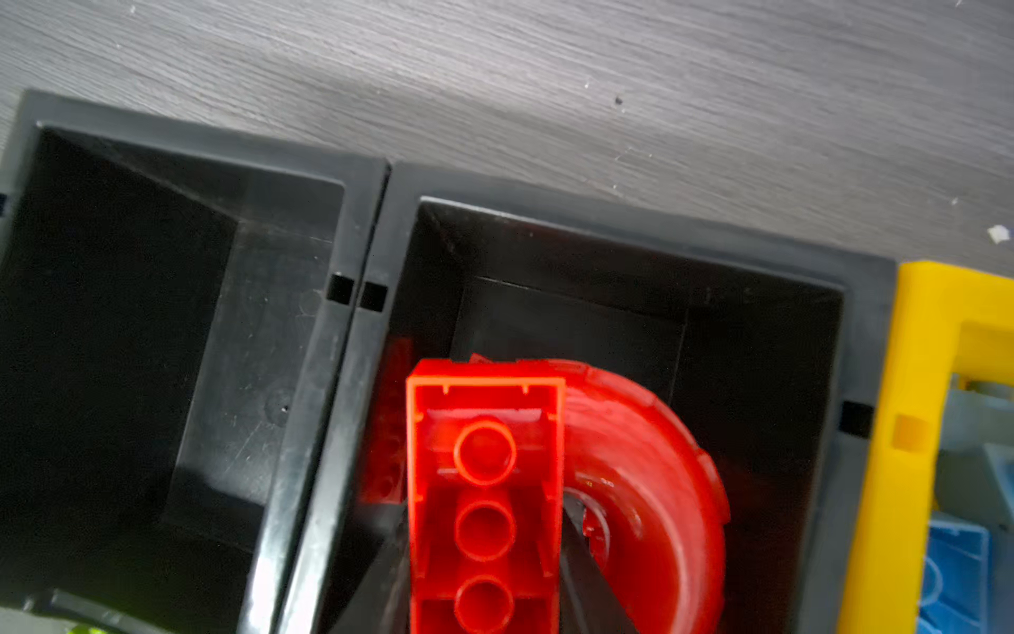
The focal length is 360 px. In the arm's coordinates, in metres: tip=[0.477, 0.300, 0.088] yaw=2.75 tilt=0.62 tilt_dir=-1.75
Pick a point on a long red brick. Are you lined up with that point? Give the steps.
Long red brick: at (486, 494)
Spot straight below the gripper: (482, 522)
Offset right in the image ≈ 0.005 m
Offset up in the image ≈ 0.013 m
Image right, in the arm's axes = (cos(yaw), sin(yaw)) = (cos(2.75), sin(2.75)) = (-0.924, 0.382)
Image up, in the arm's axes = (-sin(yaw), cos(yaw)) = (-0.382, -0.924)
Move = offset right × image right + offset up × image up = 0.005 × (-0.924, 0.382) + 0.013 × (-0.382, -0.924) = (-0.010, -0.010) m
Target = tip + move = (0.477, 0.300) + (-0.010, -0.010) = (0.467, 0.290) m
Length of the move = √((-0.010)² + (-0.010)²) = 0.014 m
Lined up (within 0.02 m)? 0.014 < 0.02, so yes
